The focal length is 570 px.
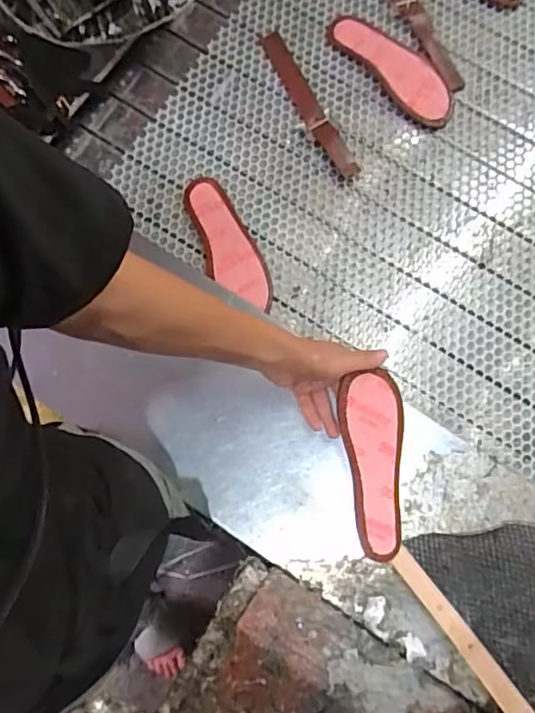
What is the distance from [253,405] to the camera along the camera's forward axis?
2.359ft

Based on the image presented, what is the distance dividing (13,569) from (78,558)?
0.375 feet

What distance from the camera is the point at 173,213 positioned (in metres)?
0.818

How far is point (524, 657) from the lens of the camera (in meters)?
0.629

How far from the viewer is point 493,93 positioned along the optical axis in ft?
2.643

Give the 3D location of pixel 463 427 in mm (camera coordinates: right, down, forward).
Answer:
(259, 93, 728)

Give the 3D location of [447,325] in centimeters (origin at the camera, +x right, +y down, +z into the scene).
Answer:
(24.9, -4.2, 76.4)

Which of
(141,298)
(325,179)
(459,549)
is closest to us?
(141,298)

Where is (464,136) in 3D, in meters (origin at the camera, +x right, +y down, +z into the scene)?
(0.284, -0.313, 0.798)

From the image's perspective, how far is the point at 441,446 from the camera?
2.252ft

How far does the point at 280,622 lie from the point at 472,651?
212 millimetres

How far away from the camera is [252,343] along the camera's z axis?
573 mm

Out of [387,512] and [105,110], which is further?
[105,110]

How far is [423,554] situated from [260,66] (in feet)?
2.290

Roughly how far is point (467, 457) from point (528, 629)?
0.664ft

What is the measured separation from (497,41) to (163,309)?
0.676 metres

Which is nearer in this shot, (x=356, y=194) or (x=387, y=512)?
(x=387, y=512)

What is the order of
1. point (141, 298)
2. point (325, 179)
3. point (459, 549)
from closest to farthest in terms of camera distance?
point (141, 298)
point (459, 549)
point (325, 179)

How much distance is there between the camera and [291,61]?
82.8 centimetres

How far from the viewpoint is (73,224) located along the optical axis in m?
0.343

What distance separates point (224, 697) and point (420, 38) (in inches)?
35.08

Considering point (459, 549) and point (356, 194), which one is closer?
point (459, 549)

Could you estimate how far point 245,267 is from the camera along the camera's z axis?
2.520 ft
